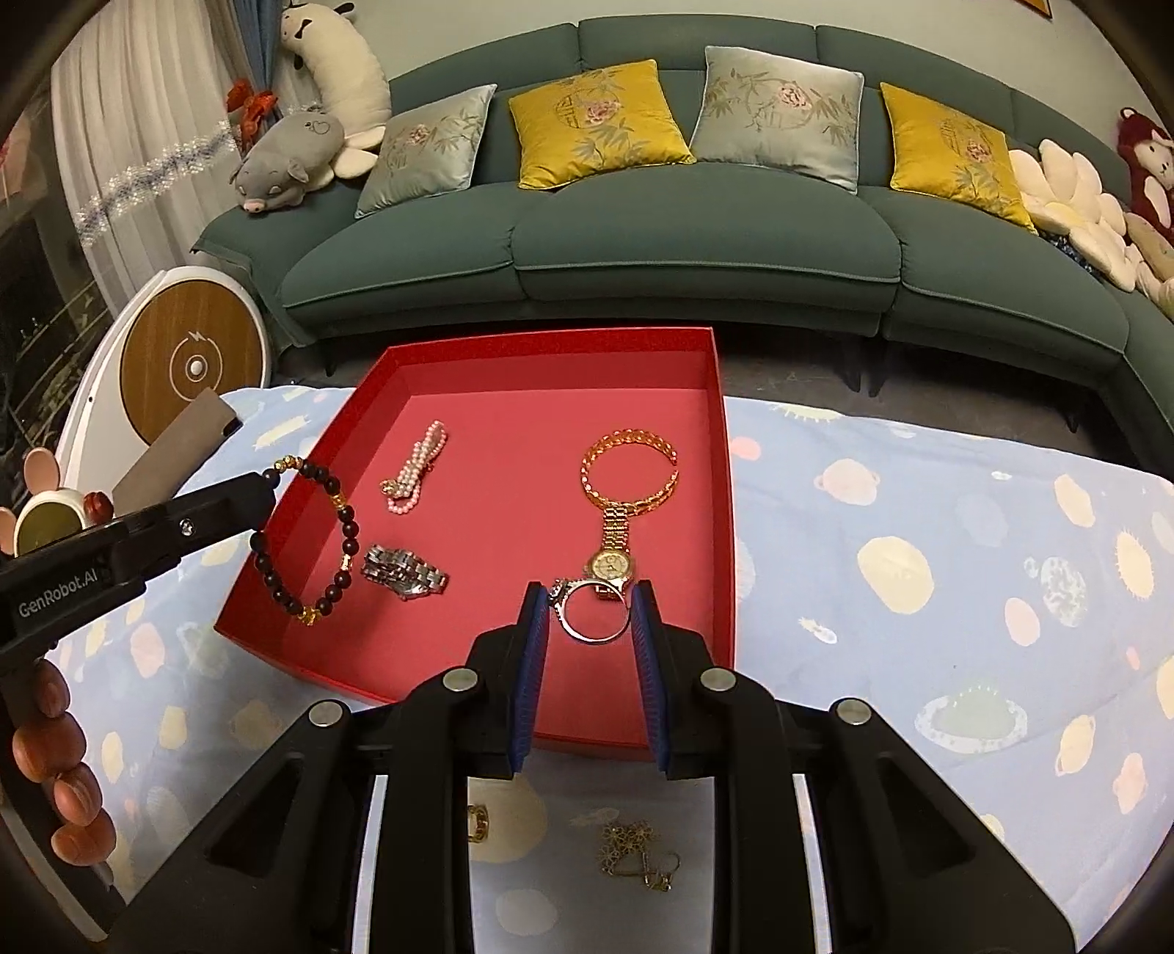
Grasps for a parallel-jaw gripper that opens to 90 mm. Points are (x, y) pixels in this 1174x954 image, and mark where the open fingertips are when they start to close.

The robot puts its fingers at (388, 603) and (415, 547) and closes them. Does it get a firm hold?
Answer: Yes

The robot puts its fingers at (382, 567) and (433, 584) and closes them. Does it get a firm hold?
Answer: No

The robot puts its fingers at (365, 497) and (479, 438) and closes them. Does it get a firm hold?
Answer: No

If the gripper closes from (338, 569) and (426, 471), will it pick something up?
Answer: No

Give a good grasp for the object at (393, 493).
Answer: [[379, 515], [462, 425]]

